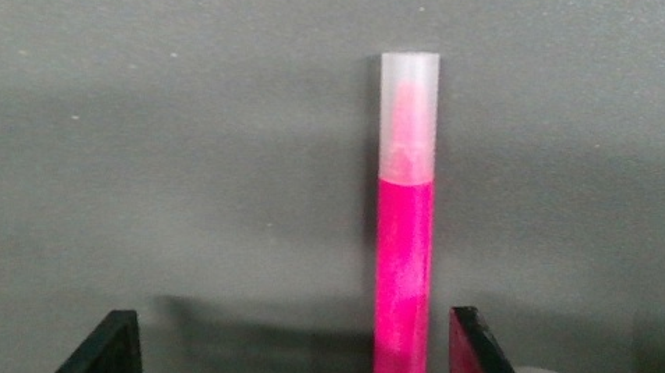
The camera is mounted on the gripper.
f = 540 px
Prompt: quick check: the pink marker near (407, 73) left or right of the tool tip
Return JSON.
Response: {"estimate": "right"}

